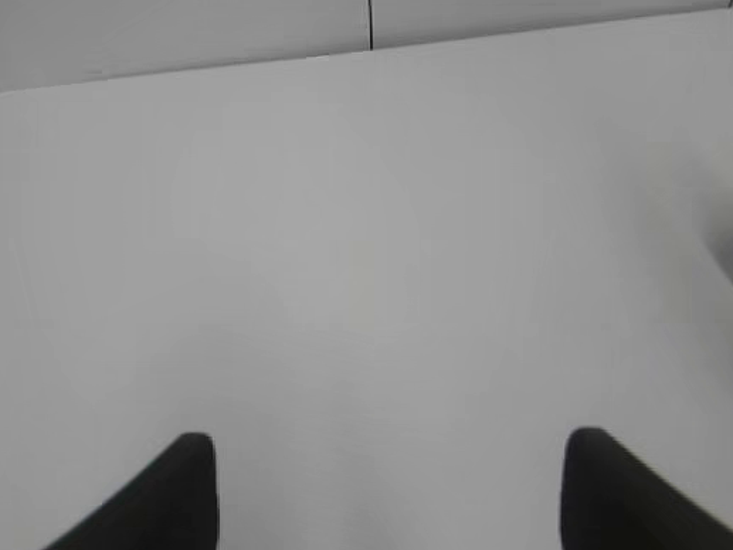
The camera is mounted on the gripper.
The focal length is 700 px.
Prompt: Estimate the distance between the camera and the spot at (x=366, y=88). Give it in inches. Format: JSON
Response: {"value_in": 26}

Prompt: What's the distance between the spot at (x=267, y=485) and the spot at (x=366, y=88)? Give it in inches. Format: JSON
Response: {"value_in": 16}

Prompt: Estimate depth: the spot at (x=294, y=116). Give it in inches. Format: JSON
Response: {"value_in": 25}

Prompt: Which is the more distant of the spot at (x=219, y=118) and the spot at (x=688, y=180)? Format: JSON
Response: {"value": "spot at (x=219, y=118)"}

